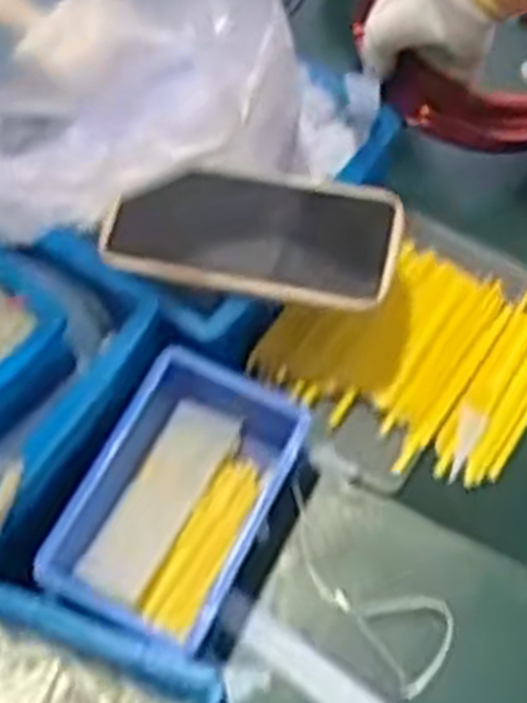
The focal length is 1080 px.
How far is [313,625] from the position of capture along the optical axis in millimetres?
604

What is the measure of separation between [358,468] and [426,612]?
0.090 m

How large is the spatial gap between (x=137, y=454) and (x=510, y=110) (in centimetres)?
33.9

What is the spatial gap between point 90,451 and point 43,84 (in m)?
0.227

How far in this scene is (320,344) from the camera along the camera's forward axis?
2.191 ft

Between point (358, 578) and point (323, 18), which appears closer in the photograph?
point (358, 578)

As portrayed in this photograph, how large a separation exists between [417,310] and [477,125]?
0.452 ft

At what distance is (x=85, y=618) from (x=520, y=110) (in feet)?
1.413

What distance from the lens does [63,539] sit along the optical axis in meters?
0.588

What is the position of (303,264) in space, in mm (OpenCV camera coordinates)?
(23, -50, 620)

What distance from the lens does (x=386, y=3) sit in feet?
2.134

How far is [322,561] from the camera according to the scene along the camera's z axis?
2.012 ft

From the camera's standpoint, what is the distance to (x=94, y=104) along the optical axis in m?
0.660

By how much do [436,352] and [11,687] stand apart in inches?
12.20

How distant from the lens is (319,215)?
0.628m

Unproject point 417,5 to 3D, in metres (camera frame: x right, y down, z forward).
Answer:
(0.095, -0.212, 0.640)

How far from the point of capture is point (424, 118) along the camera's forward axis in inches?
29.01

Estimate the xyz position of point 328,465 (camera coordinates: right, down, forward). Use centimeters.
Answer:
(3.8, 6.6, 64.4)

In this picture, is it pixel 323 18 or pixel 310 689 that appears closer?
pixel 310 689

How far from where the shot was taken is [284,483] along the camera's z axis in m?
0.595
